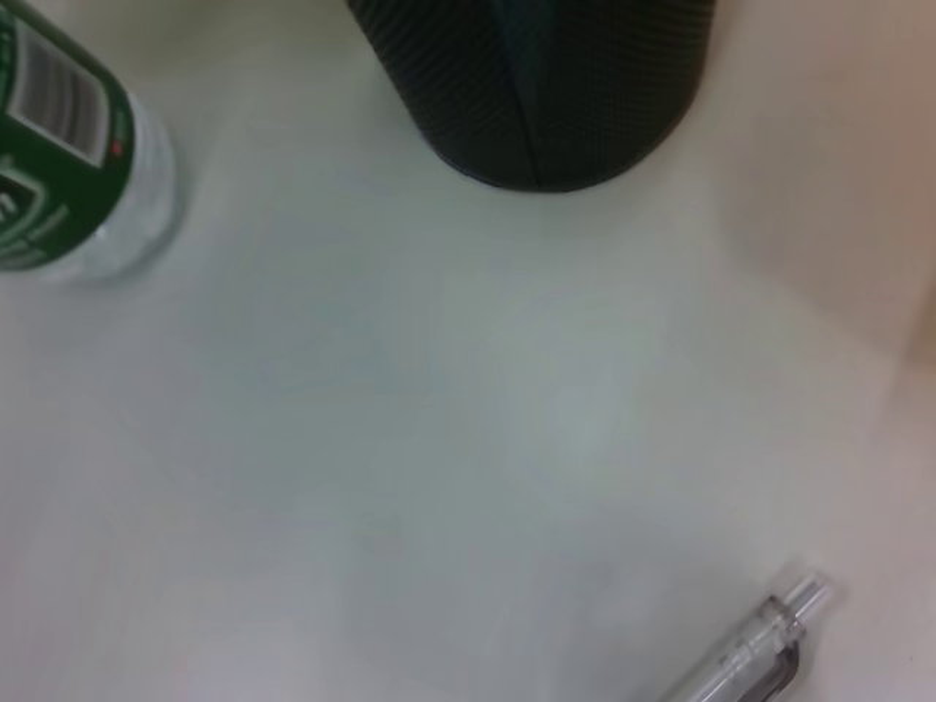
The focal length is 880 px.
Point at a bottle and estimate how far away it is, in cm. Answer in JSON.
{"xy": [57, 160], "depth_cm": 18.7}
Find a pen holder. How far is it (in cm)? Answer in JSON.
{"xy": [543, 87], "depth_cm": 17.1}
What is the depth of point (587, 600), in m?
0.208
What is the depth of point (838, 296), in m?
0.209
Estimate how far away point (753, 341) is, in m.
0.211
